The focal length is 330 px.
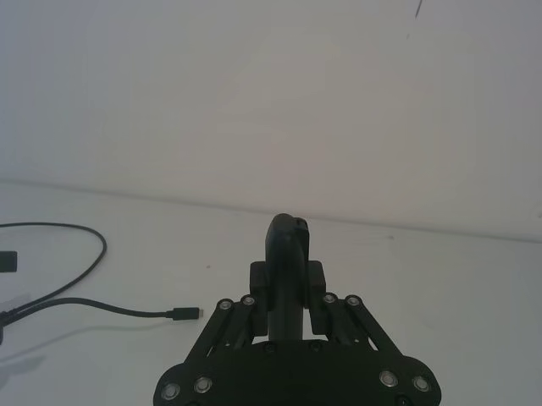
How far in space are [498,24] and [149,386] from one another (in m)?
0.541

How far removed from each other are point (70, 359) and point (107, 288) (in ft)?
0.307

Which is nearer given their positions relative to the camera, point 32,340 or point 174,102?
point 32,340

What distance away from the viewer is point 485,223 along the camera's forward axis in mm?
517

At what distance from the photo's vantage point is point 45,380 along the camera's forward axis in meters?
0.275

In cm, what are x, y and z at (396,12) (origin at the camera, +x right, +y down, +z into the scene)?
(15.3, -23.5, 40.5)

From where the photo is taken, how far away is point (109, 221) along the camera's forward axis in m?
0.493

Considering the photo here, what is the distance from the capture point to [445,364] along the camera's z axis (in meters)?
0.312

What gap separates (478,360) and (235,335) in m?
0.301

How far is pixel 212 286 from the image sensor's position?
0.393 metres

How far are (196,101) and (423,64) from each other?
0.319m

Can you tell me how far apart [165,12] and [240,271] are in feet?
1.187

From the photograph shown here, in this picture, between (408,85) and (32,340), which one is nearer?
(32,340)

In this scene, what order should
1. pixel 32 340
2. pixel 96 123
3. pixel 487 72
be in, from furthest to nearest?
pixel 96 123
pixel 487 72
pixel 32 340

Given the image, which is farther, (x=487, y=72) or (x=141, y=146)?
(x=141, y=146)

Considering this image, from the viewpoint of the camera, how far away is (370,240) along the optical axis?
1.601ft

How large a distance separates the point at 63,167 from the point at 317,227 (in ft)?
1.516

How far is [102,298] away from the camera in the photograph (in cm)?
36.4

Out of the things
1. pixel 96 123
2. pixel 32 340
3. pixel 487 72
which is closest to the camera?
pixel 32 340

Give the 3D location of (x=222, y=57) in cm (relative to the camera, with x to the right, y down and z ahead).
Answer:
(-7.0, -20.4, 46.1)

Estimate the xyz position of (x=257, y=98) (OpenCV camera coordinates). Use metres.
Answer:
(-0.021, -0.152, 0.482)

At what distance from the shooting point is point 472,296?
0.393 metres

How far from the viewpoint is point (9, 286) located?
1.213 feet
